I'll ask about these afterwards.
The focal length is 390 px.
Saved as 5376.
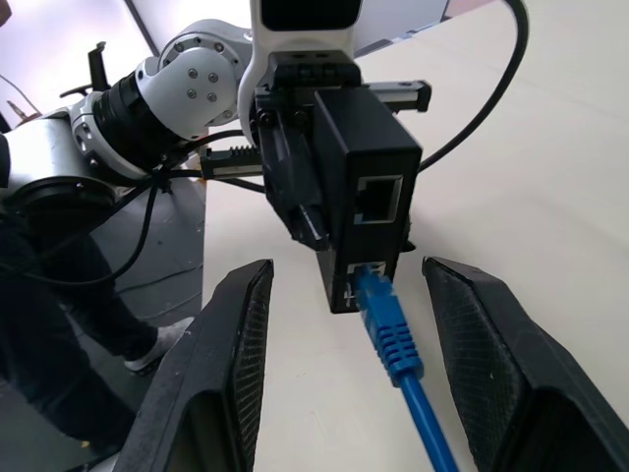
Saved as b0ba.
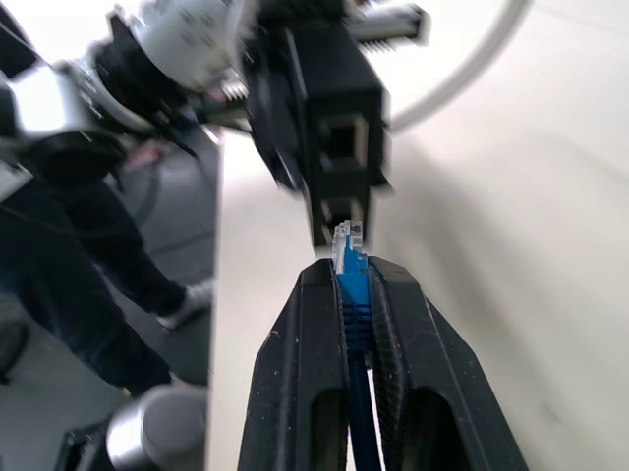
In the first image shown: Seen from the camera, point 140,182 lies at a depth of 10.4 inches.
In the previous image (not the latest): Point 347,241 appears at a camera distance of 4.2 inches.
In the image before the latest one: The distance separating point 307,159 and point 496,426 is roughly 3.4 inches.
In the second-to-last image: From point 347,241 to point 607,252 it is 8.3 inches.
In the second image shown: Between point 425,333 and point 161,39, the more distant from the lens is point 161,39.
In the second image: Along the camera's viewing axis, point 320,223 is 4.9 inches out.
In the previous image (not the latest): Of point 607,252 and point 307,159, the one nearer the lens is point 307,159.
